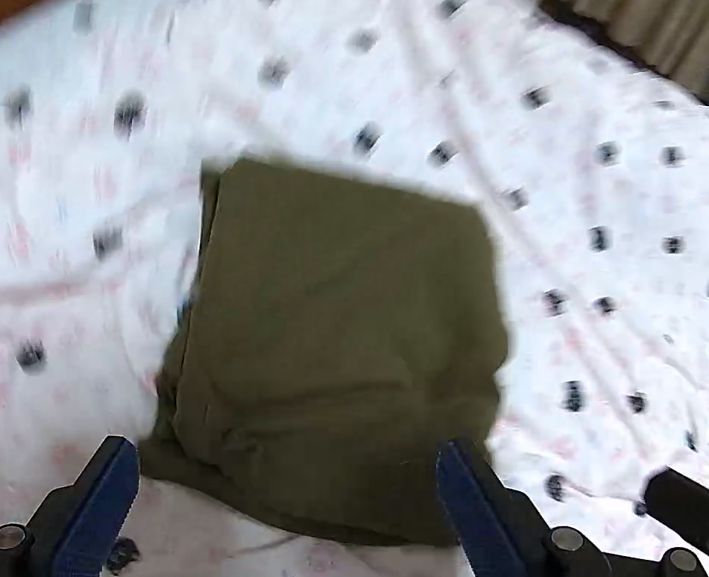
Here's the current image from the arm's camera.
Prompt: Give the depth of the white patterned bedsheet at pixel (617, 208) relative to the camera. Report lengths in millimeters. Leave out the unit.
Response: 589

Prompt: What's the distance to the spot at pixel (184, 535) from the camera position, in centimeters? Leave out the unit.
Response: 29.4

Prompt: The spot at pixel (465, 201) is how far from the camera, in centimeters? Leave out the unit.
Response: 50.6

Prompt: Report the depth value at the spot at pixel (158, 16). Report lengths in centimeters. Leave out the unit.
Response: 46.0

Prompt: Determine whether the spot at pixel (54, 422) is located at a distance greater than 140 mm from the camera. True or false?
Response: true

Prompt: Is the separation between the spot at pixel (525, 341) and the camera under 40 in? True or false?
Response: true

